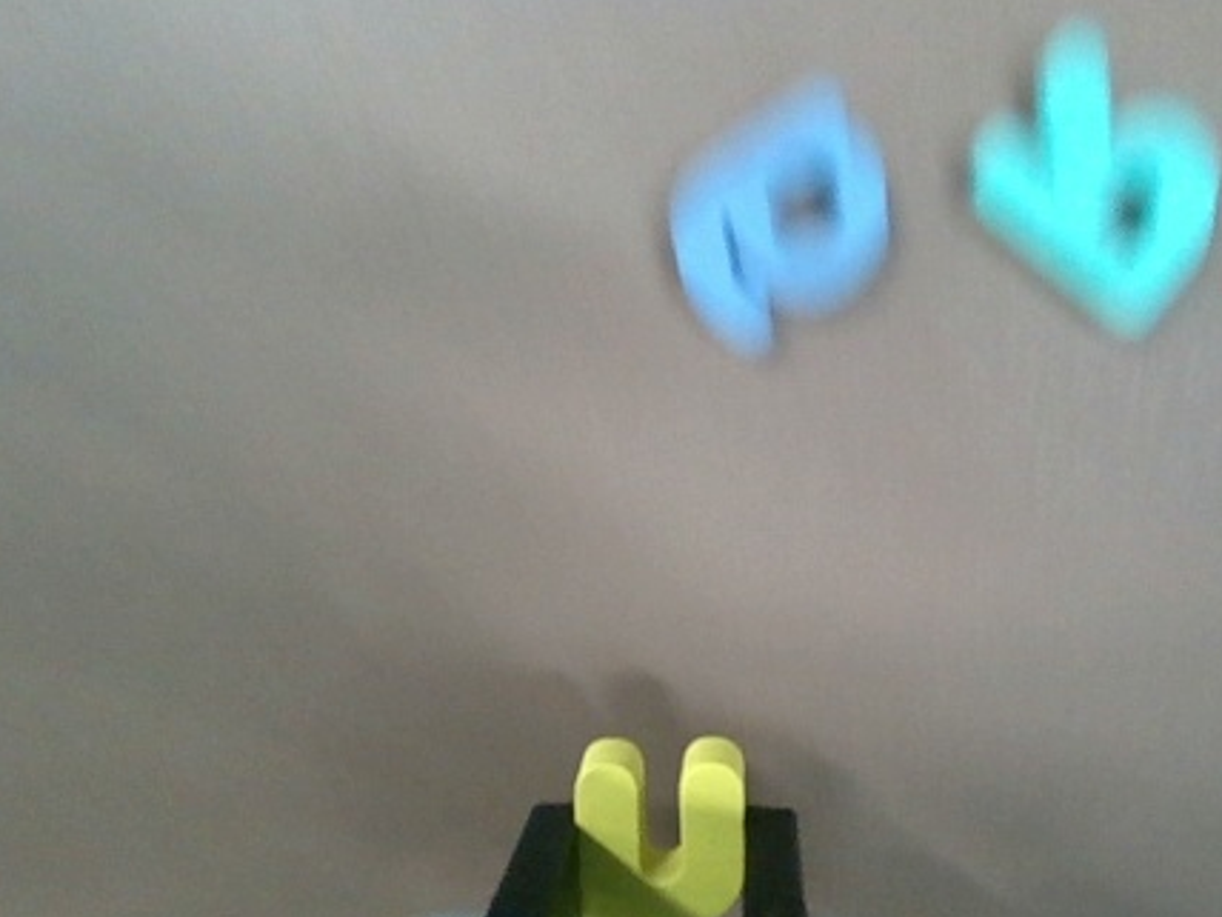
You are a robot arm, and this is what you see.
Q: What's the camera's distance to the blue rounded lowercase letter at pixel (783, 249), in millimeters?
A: Approximately 168 mm.
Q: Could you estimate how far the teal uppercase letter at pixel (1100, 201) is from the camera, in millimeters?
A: Approximately 165 mm.
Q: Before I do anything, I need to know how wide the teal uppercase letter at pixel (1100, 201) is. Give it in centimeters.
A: Approximately 3.4 cm.
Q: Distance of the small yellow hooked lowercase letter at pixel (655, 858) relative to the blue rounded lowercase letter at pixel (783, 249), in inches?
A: Approximately 3.6 in.
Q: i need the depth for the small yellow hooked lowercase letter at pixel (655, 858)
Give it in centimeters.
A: Approximately 15.6 cm.
